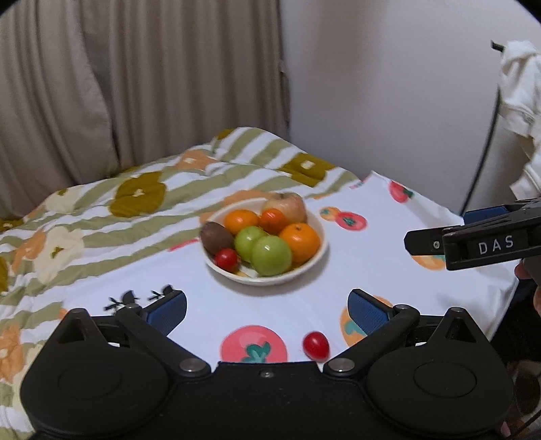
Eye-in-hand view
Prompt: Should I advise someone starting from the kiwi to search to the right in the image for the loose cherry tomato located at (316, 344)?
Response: yes

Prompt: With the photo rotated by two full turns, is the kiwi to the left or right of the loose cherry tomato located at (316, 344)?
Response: left

